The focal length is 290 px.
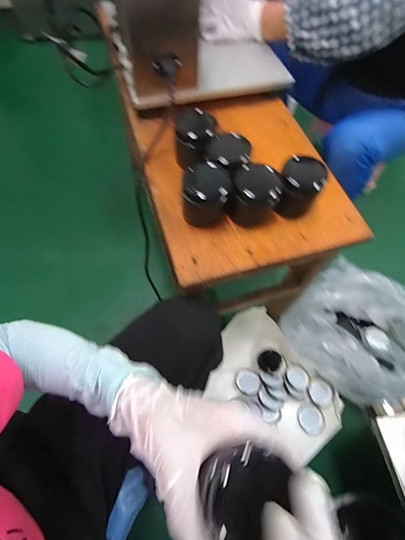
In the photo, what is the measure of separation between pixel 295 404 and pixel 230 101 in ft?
2.315

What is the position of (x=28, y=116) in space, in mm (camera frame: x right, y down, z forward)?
(-693, -611, 1148)

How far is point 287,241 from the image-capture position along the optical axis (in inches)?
16.33

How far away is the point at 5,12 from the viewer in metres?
1.437

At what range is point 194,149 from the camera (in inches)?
17.00

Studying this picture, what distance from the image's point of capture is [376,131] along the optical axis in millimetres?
597

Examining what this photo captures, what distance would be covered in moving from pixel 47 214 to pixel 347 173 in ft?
3.627

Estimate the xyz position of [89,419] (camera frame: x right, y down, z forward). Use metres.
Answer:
(-0.154, 0.205, 0.393)

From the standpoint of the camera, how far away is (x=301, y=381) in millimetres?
747

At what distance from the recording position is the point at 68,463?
36.0 centimetres

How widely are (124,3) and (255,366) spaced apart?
2.599 ft

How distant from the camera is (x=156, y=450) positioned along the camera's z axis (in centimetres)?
20.0

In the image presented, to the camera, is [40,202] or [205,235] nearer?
[205,235]

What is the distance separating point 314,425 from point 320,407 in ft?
0.148

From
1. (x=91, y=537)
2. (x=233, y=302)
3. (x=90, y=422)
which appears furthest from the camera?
(x=233, y=302)

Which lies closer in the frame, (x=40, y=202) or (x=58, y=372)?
(x=58, y=372)

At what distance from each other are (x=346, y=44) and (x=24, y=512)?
79.3cm

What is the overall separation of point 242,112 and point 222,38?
167 millimetres

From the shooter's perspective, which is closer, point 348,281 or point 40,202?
point 348,281

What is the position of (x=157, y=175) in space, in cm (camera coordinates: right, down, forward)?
(-7.1, -14.9, 45.4)

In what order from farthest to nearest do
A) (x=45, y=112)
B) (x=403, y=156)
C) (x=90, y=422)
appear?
(x=403, y=156) > (x=45, y=112) > (x=90, y=422)

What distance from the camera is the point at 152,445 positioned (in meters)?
0.202

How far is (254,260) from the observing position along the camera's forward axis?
40.0 centimetres
